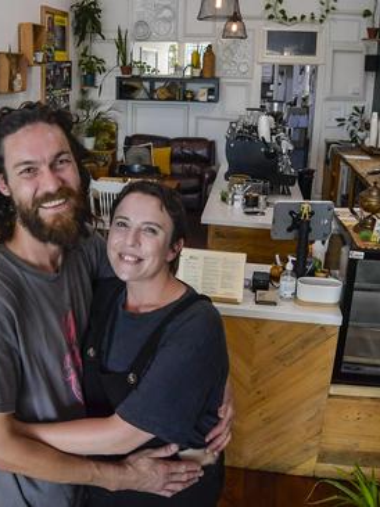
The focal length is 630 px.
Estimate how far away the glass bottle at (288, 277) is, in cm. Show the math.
Endpoints: (290, 255), (286, 299)
Actual size ≈ 19.9 cm
Size in the image = √((290 − 286)² + (299 − 255)²) = 44 px
Distance from the camera = focal length × actual size / size in the image = 630 × 19.9 / 44 = 284.9 cm
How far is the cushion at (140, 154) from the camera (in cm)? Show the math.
Endpoints: (124, 154), (152, 154)
Actual size ≈ 33.1 cm
Size in the image = 152 − 124 = 28 px
Distance from the camera = focal length × actual size / size in the image = 630 × 33.1 / 28 = 744.8 cm
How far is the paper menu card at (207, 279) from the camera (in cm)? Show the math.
Endpoints: (176, 275), (245, 275)
Actual size ≈ 30.1 cm
Size in the image = 245 − 176 = 69 px
Distance from the camera = focal length × actual size / size in the image = 630 × 30.1 / 69 = 274.8 cm
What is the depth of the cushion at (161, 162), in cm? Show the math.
Endpoints: (162, 146), (163, 175)
Actual size ≈ 37.9 cm
Size in the image = √((163 − 162)² + (175 − 146)²) = 29 px
Distance from the camera = focal length × actual size / size in the image = 630 × 37.9 / 29 = 823.3 cm
